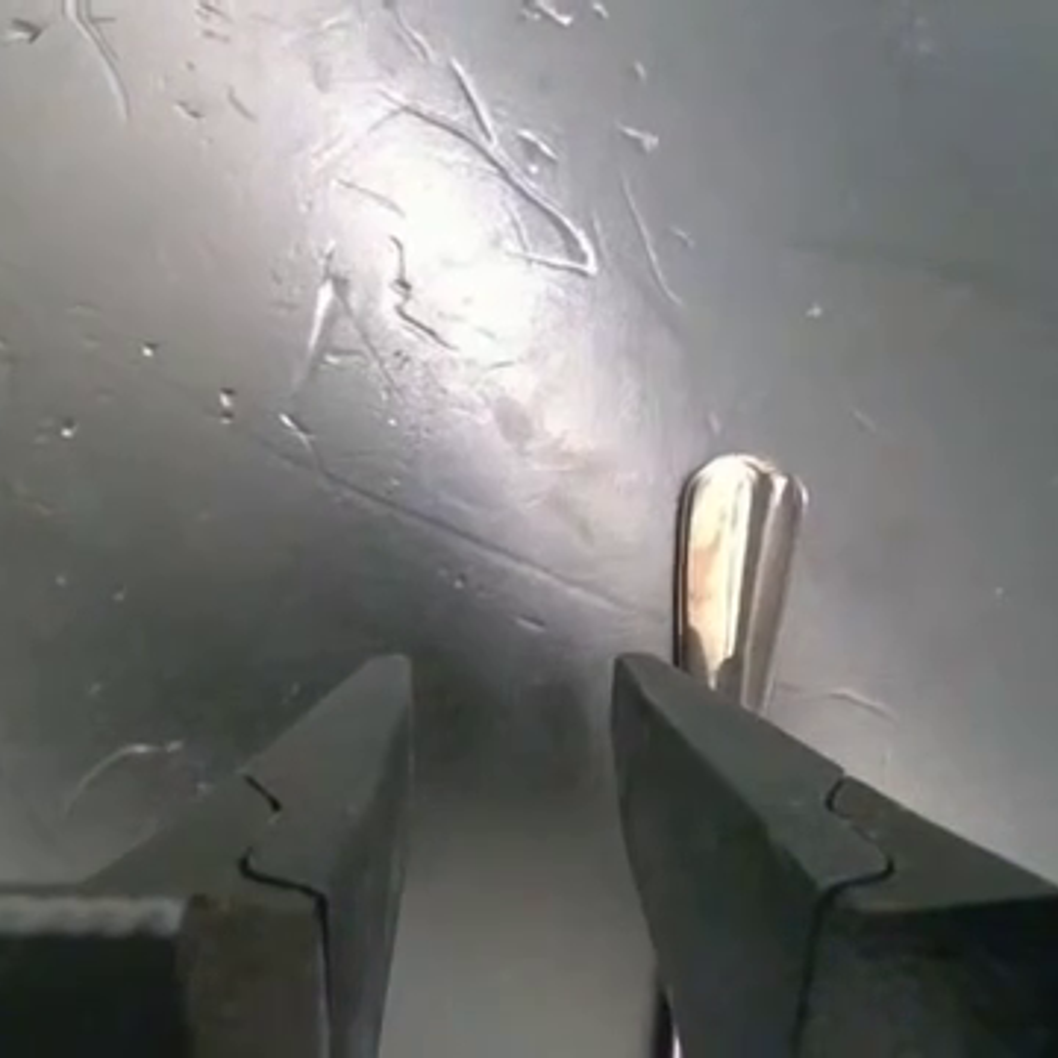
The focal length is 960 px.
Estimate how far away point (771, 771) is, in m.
0.075
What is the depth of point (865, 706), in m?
0.132
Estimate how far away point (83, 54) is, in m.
0.127
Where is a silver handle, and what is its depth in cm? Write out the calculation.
Position in the image: (733, 574)
Opposite edges: (674, 568), (787, 590)
Size in pixels = sqrt((787 - 674)^2 + (590 - 568)^2) = 115 px
Actual size ≈ 1.6 cm
Distance = focal length * actual size / size in pixels = 960 * 1.6 / 115 = 13.4 cm
